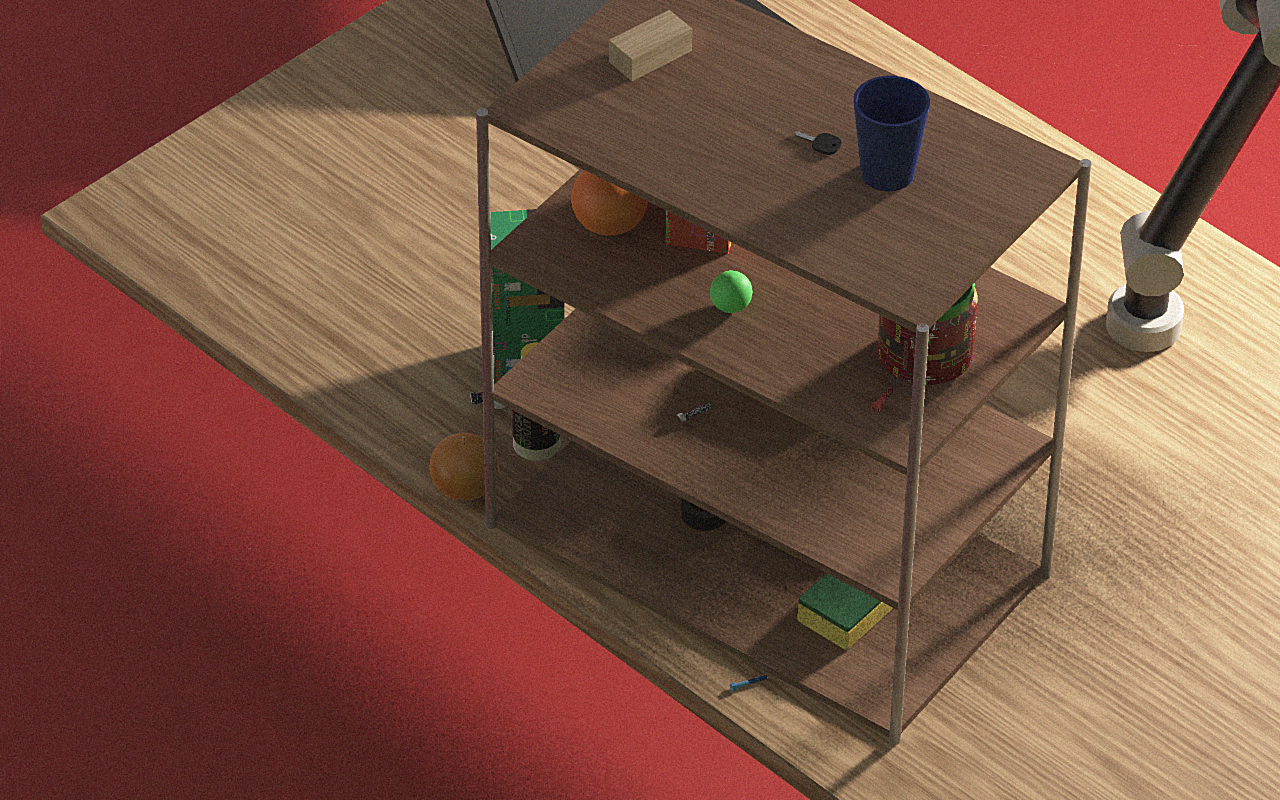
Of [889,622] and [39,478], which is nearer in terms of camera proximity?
[889,622]

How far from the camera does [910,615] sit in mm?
4666

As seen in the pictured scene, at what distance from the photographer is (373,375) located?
491.7cm

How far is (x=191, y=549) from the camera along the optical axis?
568.5cm

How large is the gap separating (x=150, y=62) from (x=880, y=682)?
6.799 ft

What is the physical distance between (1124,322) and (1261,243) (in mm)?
1197

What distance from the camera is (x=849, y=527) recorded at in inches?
177.19

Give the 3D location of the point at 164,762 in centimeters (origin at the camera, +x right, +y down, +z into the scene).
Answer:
(-54.9, 41.9, 544.4)

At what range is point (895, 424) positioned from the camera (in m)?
4.344

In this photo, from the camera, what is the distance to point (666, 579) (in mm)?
4699

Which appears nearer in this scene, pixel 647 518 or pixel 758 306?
pixel 758 306

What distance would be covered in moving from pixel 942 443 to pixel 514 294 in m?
0.642

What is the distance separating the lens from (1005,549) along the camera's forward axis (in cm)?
473.1

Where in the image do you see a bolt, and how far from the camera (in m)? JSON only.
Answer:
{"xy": [692, 413], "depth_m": 4.598}

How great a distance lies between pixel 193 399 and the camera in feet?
19.253

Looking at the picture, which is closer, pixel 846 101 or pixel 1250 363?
pixel 846 101

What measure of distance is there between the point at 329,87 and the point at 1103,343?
3.037ft

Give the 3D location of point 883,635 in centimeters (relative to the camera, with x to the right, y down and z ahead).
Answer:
(24.0, 23.2, 464.7)

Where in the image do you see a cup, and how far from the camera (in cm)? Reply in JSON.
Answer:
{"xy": [889, 130], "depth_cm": 423.7}
